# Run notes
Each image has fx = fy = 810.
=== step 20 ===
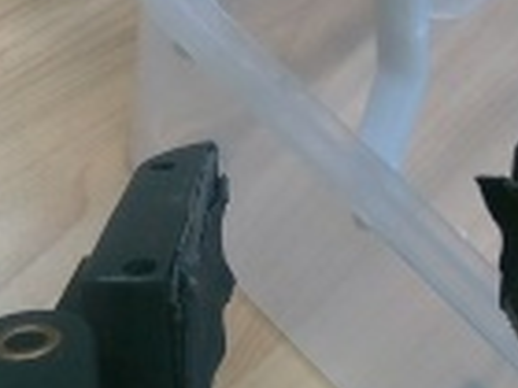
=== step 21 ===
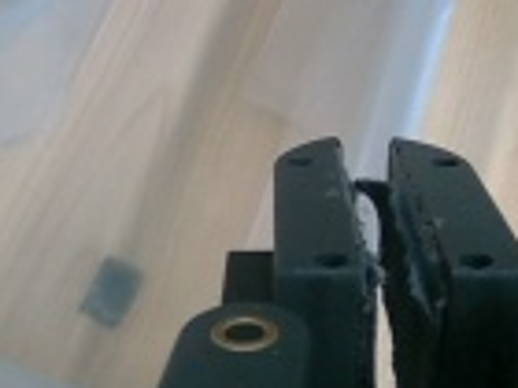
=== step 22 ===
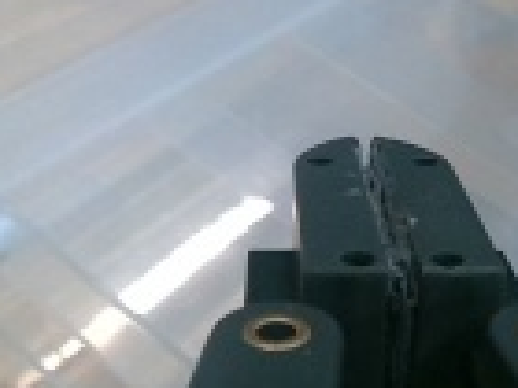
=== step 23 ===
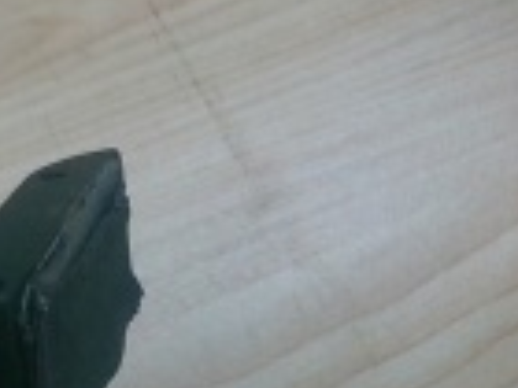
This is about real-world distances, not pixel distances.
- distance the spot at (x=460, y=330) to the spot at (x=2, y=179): 11.7 cm.
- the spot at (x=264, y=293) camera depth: 19.0 cm.
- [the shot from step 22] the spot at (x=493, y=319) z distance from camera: 7.7 cm.
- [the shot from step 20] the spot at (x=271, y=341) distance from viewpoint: 25.2 cm.
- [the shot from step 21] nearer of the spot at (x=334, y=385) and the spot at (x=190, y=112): The spot at (x=334, y=385).
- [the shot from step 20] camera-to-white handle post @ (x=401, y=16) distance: 15.2 cm.
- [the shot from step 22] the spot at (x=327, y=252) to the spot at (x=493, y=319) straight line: 1.9 cm.
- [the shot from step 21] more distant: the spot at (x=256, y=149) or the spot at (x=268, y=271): The spot at (x=256, y=149).
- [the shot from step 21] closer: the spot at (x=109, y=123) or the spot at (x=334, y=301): The spot at (x=334, y=301).
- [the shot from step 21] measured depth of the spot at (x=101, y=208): 21.3 cm.
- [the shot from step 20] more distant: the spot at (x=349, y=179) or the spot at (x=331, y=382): The spot at (x=331, y=382).
